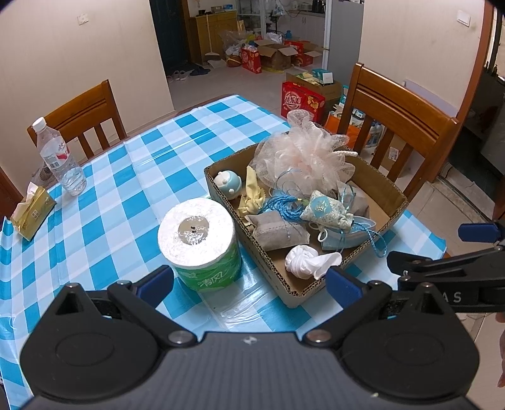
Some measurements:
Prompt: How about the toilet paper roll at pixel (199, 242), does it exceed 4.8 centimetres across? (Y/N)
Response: Y

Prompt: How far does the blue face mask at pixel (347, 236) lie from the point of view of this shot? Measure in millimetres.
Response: 317 millimetres

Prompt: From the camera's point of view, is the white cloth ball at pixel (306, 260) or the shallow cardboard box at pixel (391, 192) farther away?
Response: The shallow cardboard box

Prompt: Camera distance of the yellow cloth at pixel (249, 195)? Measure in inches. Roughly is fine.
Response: 15 inches

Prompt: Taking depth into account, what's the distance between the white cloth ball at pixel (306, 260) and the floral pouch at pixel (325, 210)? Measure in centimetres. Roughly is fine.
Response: 8 centimetres

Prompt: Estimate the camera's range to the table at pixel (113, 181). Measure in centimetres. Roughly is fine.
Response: 50 centimetres

